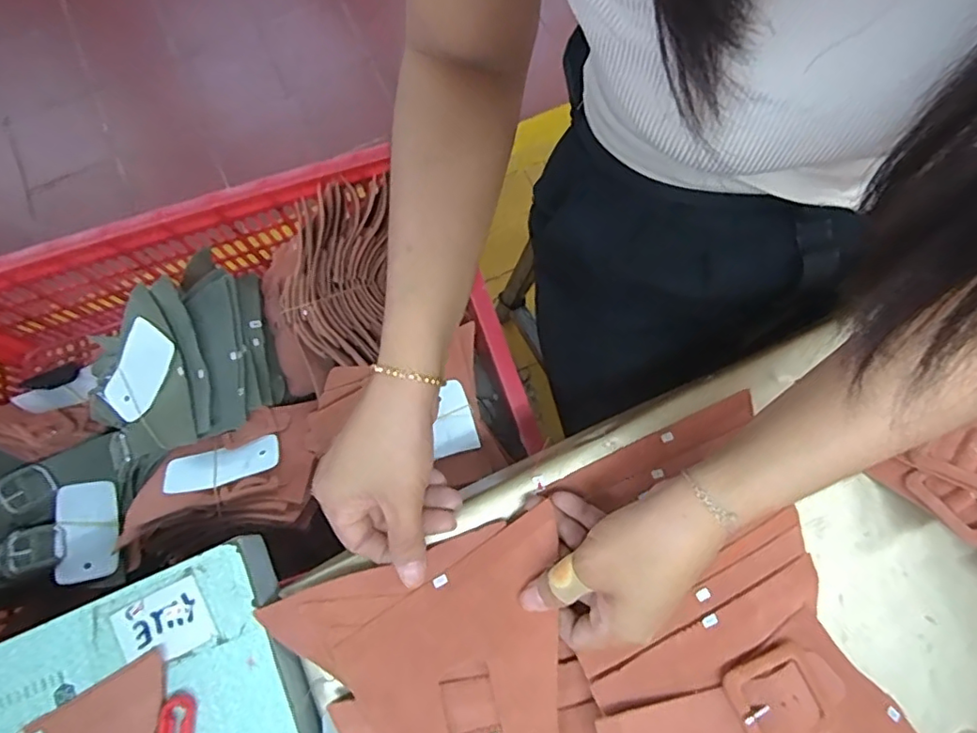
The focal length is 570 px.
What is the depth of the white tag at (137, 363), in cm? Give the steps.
Edges: (159, 329), (118, 418)
Actual size ≈ 9.7 cm
Apparent size = √((159 - 118)² + (418 - 329)²) = 98 px
Distance = focal length × actual size / apparent size = 570 × 9.7 / 98 = 56.4 cm
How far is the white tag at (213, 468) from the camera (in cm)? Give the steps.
Edges: (162, 482), (279, 452)
Actual size ≈ 11.7 cm
Apparent size = √((279 - 162)² + (482 - 452)²) = 121 px
Distance = focal length × actual size / apparent size = 570 × 11.7 / 121 = 55.1 cm
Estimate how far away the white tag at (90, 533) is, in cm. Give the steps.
Edges: (85, 482), (85, 582)
Actual size ≈ 10.3 cm
Apparent size = 582 - 482 = 100 px
Distance = focal length × actual size / apparent size = 570 × 10.3 / 100 = 58.7 cm
